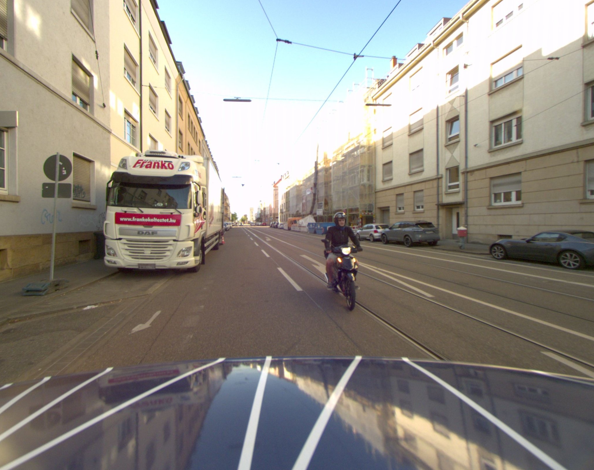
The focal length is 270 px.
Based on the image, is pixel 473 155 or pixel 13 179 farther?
pixel 473 155

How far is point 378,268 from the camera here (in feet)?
31.1

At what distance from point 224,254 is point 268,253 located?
2250 millimetres

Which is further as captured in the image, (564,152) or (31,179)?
(564,152)

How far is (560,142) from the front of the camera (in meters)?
13.1

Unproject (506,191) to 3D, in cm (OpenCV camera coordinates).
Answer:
(1120, -241, 1574)

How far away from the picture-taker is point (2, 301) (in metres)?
4.76

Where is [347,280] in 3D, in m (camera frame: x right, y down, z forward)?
(0.84, 0.80, 4.90)

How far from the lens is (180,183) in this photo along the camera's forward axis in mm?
6908

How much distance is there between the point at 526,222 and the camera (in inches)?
578

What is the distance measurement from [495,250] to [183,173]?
493 inches

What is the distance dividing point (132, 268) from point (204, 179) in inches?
148

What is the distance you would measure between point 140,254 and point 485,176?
60.5ft

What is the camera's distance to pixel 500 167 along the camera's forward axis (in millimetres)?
15815

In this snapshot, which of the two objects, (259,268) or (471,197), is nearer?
(259,268)

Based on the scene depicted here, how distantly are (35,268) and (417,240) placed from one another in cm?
1755

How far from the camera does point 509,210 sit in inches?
604

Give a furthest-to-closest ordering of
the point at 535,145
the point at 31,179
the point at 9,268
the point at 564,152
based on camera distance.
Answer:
the point at 535,145 → the point at 564,152 → the point at 31,179 → the point at 9,268

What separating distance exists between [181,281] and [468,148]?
18.5m

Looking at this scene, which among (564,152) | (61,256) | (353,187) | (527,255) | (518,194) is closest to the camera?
(61,256)

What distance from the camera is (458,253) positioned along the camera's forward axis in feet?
47.2

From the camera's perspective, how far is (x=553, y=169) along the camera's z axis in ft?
43.9

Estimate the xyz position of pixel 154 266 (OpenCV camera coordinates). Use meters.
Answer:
(-3.82, 0.82, 6.66)
